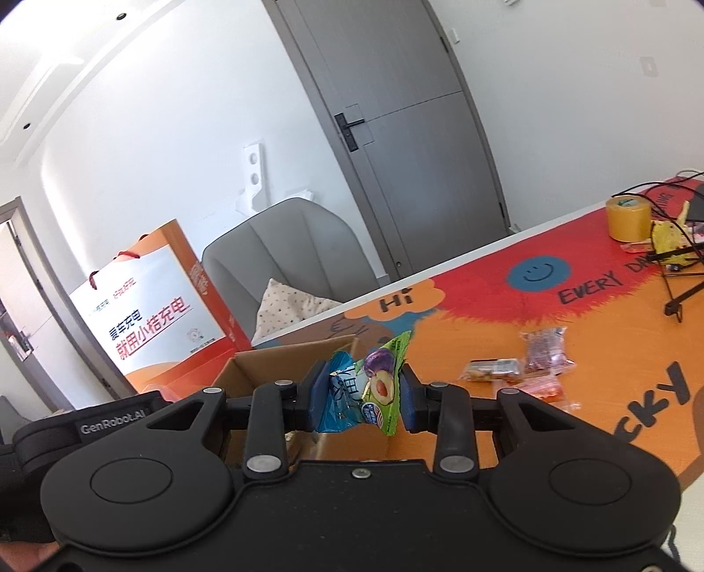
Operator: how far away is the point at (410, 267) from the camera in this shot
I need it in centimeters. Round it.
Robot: 208 centimeters
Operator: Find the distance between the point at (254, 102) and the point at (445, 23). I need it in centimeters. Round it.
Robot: 118 centimeters
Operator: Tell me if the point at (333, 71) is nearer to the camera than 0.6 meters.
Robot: no
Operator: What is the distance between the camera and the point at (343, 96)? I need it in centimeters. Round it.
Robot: 160 centimeters
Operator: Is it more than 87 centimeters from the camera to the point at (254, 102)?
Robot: yes
